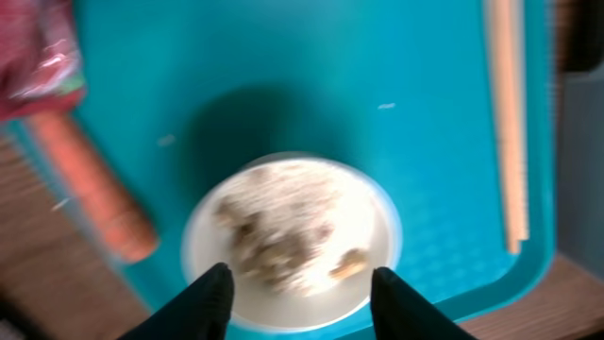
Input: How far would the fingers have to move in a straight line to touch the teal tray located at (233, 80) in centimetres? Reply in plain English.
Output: I'd put it at 13.0 centimetres.
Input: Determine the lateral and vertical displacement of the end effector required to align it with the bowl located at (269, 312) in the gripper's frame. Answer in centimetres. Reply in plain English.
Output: Go 2.0 centimetres left and 9.3 centimetres down.
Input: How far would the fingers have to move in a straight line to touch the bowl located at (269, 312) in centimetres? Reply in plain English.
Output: I'd put it at 11.4 centimetres.
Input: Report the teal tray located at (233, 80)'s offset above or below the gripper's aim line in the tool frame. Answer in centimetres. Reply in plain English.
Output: It's 4.0 centimetres up in the gripper's frame.
